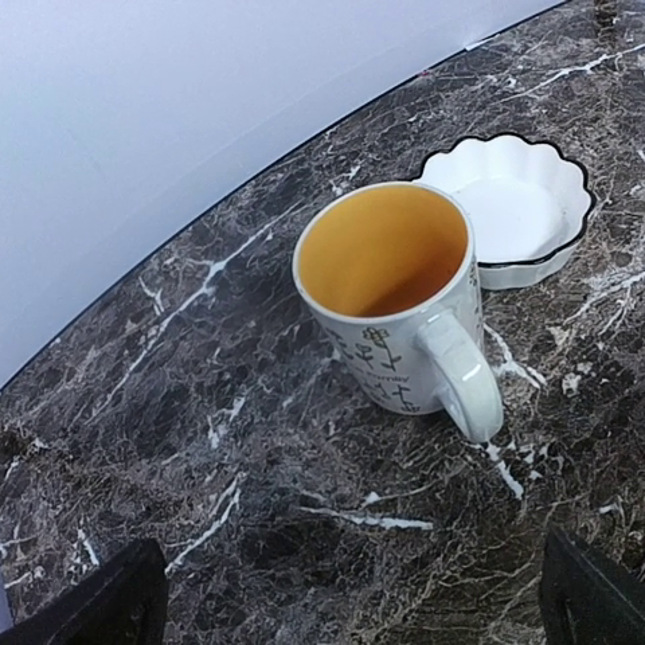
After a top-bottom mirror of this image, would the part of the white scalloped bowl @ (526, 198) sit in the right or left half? Right.
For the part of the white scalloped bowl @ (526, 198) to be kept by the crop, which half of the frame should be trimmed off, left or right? Left.
